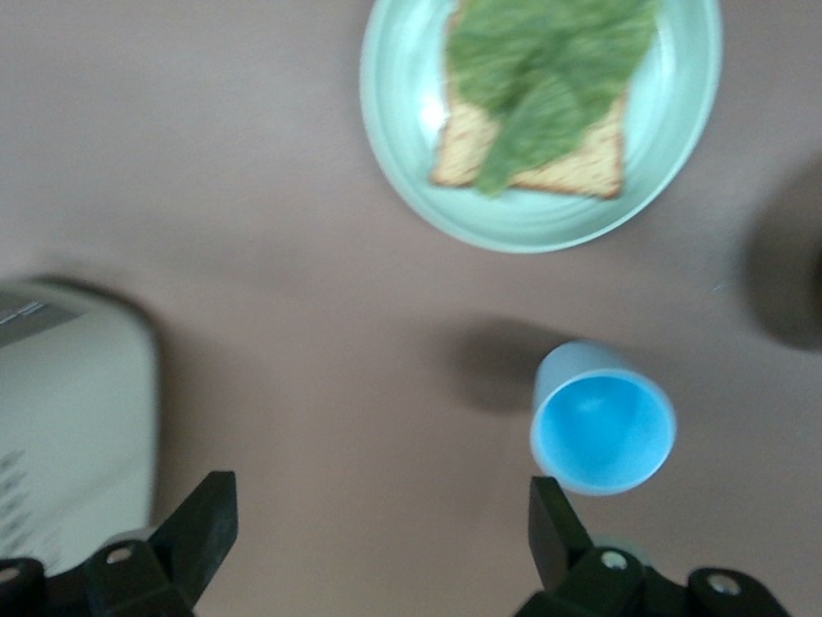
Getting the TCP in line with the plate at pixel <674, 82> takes 16.2 cm right and 18.6 cm up.
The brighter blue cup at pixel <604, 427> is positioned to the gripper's right.
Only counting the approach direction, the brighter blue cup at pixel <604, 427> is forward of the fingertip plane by 17.2 cm.
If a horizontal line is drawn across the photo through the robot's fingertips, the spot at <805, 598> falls below it.
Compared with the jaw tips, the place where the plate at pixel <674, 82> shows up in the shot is higher.
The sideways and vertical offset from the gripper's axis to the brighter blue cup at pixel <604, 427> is 13.9 cm right and 3.0 cm down.
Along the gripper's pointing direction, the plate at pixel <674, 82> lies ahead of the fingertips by 14.1 cm.
